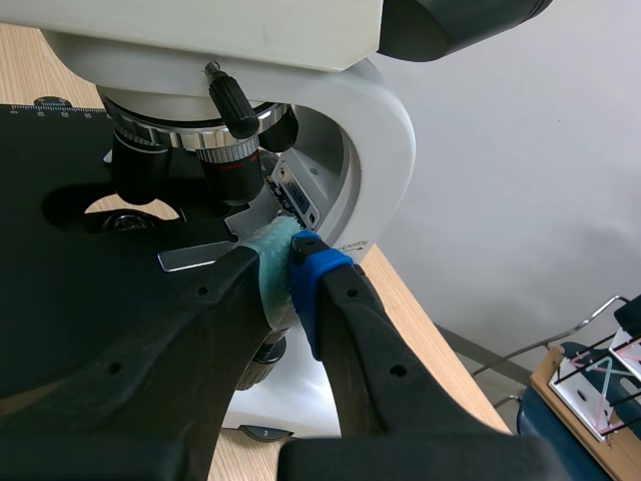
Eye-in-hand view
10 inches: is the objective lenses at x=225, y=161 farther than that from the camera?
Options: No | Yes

No

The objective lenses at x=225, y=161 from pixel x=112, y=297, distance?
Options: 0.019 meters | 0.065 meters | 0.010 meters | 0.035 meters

0.065 meters

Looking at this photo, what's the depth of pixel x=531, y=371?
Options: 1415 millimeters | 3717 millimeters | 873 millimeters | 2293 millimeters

1415 millimeters

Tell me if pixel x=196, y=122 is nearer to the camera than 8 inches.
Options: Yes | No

Yes

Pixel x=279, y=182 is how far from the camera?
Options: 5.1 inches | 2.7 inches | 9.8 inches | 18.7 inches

9.8 inches

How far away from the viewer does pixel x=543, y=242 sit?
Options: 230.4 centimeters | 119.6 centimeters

119.6 centimeters

